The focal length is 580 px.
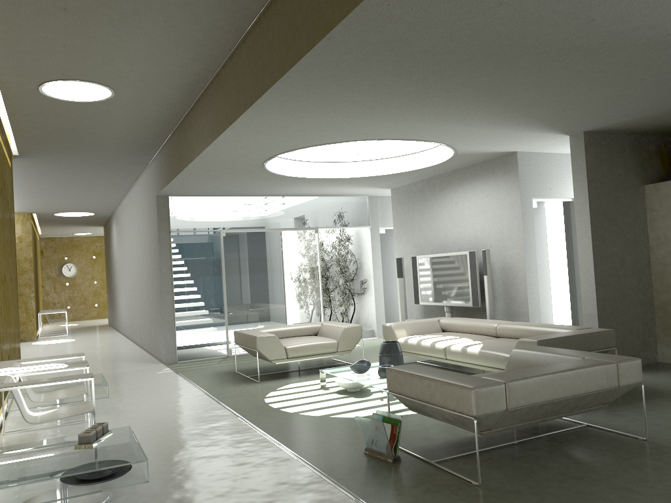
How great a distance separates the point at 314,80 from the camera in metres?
4.24

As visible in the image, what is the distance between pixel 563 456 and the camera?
381cm

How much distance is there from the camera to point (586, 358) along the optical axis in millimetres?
4165

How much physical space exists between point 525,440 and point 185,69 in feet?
14.3

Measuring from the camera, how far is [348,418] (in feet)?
16.8

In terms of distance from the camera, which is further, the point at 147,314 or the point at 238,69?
the point at 147,314

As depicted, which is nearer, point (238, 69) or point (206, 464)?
point (206, 464)

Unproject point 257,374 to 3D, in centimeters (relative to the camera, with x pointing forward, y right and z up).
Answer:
(774, -103, -164)

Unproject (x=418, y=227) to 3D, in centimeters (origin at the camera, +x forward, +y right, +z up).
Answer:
(958, 137, 39)

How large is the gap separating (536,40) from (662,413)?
3123 millimetres

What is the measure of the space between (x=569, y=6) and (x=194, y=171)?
5.31 metres

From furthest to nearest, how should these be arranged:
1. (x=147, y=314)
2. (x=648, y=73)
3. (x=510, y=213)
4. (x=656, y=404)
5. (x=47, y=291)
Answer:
1. (x=47, y=291)
2. (x=147, y=314)
3. (x=510, y=213)
4. (x=656, y=404)
5. (x=648, y=73)

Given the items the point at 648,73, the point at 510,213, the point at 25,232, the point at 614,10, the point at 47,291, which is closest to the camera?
the point at 614,10

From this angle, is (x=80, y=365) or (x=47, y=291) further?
(x=47, y=291)

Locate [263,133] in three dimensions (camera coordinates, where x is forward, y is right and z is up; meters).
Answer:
(5.70, -0.71, 1.16)

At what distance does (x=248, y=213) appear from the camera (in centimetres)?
1002

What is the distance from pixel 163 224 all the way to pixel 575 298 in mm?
6337

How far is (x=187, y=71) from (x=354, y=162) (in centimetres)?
360

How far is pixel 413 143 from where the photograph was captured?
7.92m

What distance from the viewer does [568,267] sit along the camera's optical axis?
7.97 metres

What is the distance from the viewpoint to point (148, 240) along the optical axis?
10.4 m

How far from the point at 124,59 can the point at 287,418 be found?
3.53 metres

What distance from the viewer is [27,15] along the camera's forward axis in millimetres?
4224
